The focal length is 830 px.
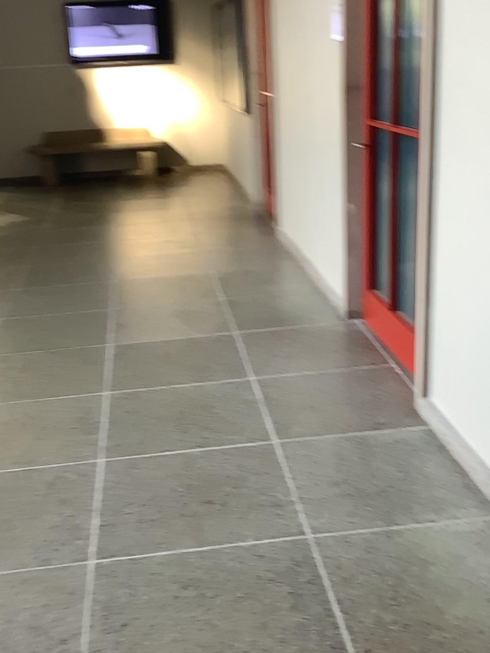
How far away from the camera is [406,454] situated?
3115 mm

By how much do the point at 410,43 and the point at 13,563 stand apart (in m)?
2.52

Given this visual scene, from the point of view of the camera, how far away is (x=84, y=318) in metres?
4.88

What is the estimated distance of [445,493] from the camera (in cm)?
285

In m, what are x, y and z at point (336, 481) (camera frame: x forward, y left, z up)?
(2.95, -0.32, -0.55)

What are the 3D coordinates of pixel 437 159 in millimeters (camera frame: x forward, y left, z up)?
(3014, -701, 609)

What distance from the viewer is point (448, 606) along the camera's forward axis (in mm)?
2289

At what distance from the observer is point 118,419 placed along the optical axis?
3531 mm

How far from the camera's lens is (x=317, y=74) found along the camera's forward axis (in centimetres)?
486

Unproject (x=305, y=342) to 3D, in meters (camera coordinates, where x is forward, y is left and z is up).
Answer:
(4.32, -0.31, -0.08)

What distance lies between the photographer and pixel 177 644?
2.19m

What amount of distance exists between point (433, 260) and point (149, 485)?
135cm

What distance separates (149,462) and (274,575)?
86cm

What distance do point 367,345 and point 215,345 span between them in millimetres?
785

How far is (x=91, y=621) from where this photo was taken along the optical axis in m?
2.29

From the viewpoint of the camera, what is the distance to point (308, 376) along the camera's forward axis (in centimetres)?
387
